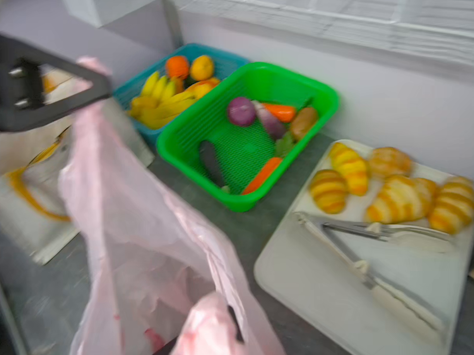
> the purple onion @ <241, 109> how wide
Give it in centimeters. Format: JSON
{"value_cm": 7.0}
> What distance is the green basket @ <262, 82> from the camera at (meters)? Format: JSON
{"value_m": 0.693}
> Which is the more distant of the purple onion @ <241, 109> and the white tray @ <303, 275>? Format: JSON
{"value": "purple onion"}
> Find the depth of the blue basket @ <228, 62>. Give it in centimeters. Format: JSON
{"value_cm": 76.0}
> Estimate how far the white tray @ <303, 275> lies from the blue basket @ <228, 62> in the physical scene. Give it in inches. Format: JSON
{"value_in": 22.6}
